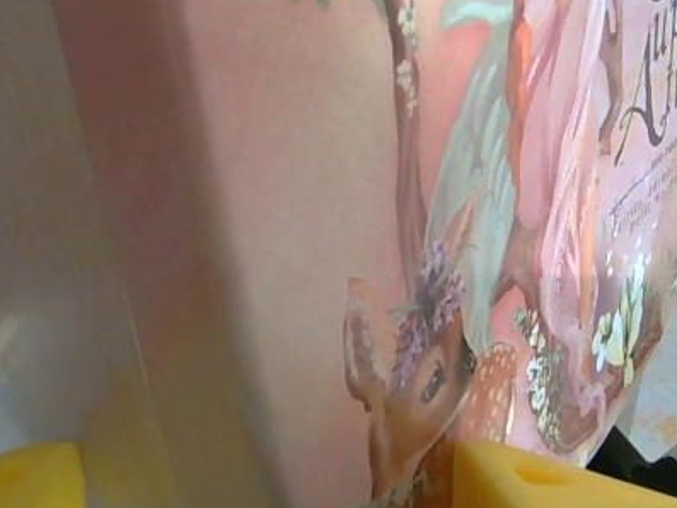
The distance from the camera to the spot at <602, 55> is 116 millimetres.
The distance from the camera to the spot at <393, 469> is 78 millimetres.
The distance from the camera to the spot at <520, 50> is 88 millimetres.
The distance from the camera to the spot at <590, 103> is 115 millimetres.
